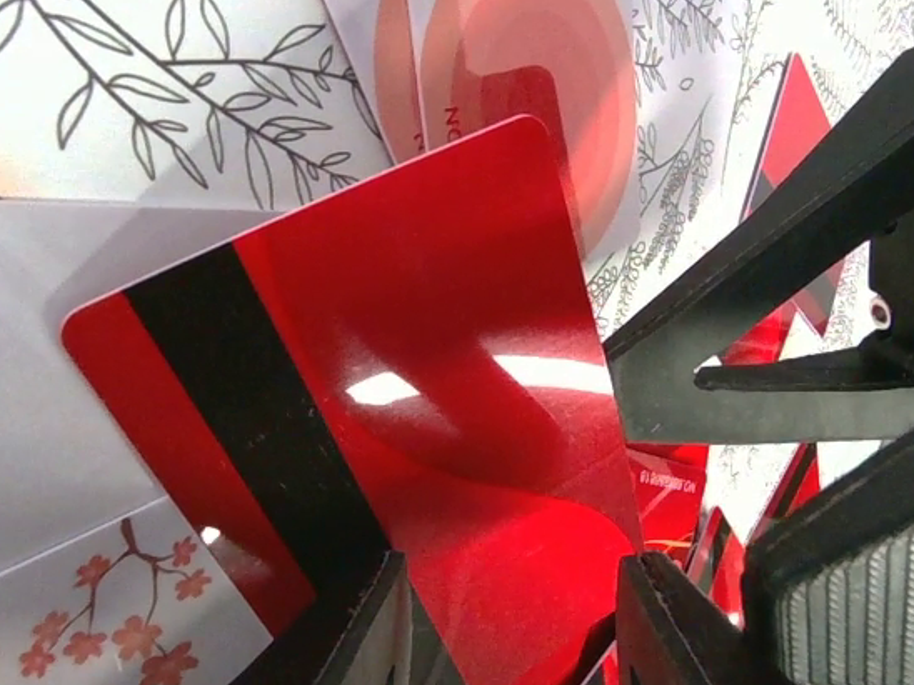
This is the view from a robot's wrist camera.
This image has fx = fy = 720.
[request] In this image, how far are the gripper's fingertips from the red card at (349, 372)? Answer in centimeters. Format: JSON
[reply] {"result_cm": 3.8}
